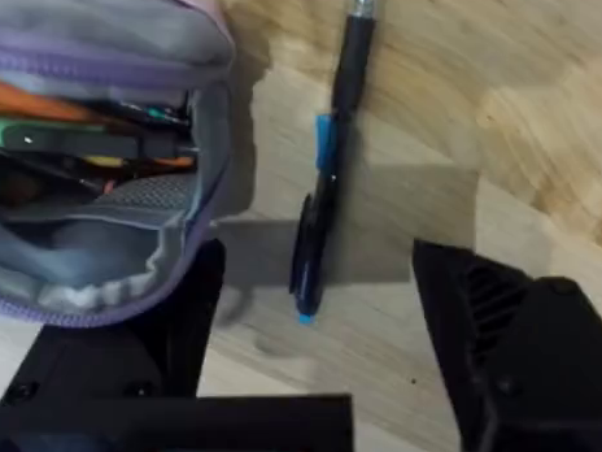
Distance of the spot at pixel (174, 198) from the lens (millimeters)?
approx. 178 millimeters
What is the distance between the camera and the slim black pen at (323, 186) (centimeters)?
approx. 19.5 centimeters
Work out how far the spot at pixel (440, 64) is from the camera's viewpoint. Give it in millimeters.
approx. 183 millimeters
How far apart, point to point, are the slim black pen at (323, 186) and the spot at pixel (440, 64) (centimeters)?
approx. 6.6 centimeters
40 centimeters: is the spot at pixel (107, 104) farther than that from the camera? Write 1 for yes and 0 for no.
0
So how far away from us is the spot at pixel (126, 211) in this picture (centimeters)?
approx. 18.0 centimeters
